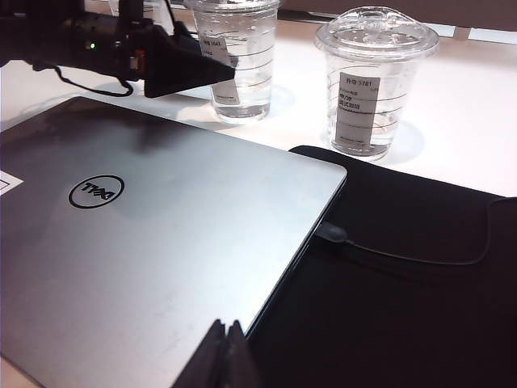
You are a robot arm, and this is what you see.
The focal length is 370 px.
Q: Is my end effector aligned on the laptop inside 0.04 m? Return JSON.
A: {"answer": false}
Q: Is my end effector aligned on the cup located at (374, 46) inside 0.04 m? Return JSON.
A: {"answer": false}
Q: For this image, determine the depth of the cup located at (374, 46). (Unit: m) Return JSON.
A: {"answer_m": 0.274}
